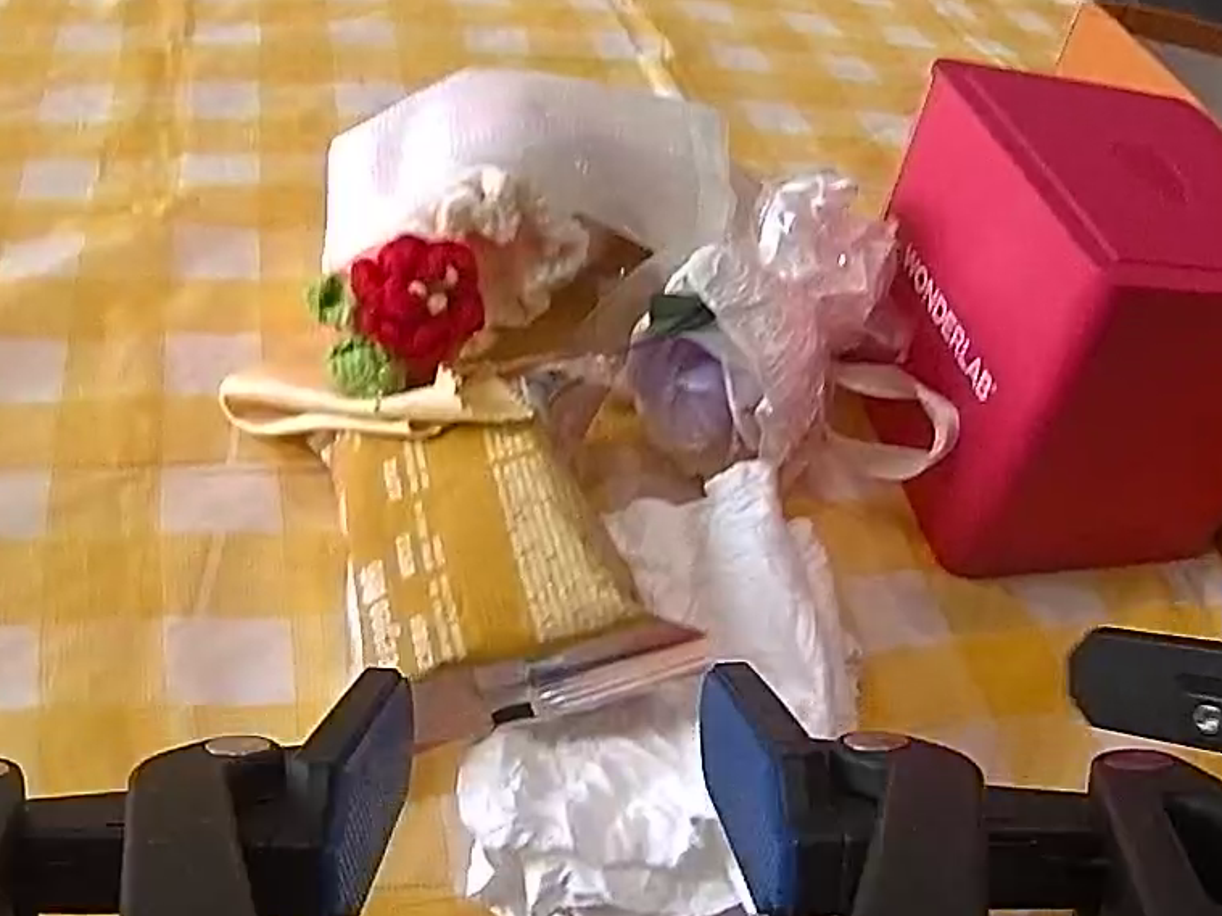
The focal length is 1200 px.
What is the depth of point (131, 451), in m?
0.332
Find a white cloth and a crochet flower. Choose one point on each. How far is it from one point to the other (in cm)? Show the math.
White cloth: pixel (591, 826), depth ~ 24.3 cm
Crochet flower: pixel (411, 288), depth ~ 30.1 cm
Gap across the image ~ 12.7 cm
Depth gap = 30.1 - 24.3 = 5.8 cm
Distance = sqrt(gap across the image**2 + depth gap**2) = sqrt(12.7**2 + 5.8**2) = 14.0 cm
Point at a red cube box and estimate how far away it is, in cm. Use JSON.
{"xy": [1127, 317], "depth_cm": 28.5}
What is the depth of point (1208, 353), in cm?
30.1
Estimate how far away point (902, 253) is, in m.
0.373
